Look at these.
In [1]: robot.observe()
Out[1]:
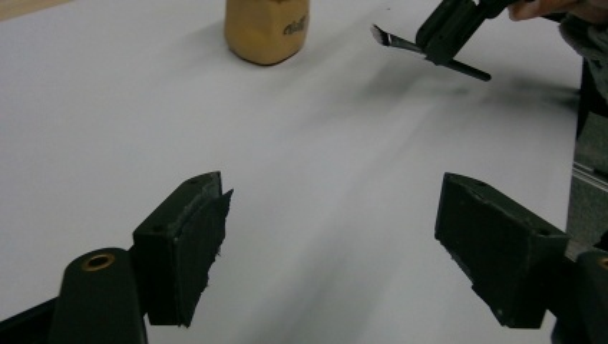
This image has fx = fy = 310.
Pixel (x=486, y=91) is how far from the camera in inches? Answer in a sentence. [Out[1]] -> The depth is 12.4 inches.
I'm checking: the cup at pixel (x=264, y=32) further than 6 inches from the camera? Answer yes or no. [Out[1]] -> Yes
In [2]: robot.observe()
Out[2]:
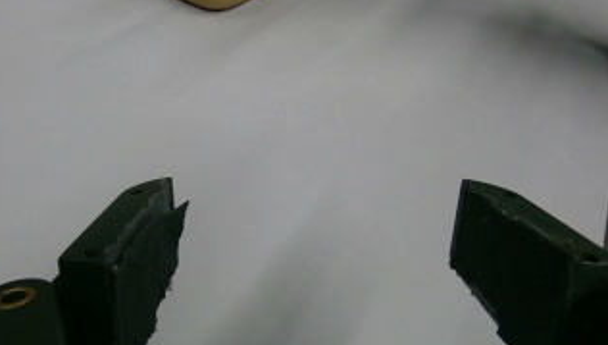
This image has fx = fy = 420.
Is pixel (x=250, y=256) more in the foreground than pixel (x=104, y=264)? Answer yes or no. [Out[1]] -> No
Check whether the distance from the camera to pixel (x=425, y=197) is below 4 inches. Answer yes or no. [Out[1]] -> No
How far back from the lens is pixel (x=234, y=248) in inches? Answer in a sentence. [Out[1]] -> Its depth is about 7.3 inches.
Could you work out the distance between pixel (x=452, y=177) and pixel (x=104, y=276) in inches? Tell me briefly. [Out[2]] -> Roughly 8.4 inches.
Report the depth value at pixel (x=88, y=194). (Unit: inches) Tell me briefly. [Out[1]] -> Around 7.7 inches.
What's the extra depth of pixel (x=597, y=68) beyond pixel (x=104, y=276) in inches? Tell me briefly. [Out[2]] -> 11.2 inches behind.
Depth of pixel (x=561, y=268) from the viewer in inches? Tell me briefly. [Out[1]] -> Around 2.7 inches.
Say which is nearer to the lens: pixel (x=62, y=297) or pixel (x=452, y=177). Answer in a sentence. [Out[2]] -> Pretty sure it's pixel (x=62, y=297).
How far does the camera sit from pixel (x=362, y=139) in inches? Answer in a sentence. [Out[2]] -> The depth is 9.6 inches.
